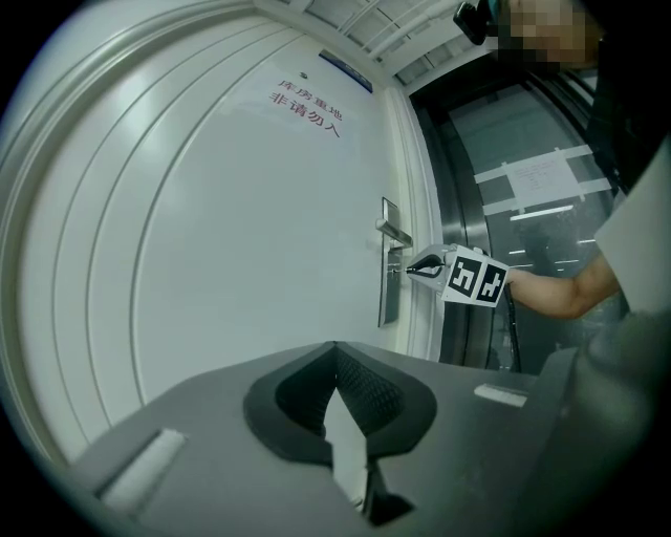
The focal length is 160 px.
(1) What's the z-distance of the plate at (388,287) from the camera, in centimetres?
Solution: 36
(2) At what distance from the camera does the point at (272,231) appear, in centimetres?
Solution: 22
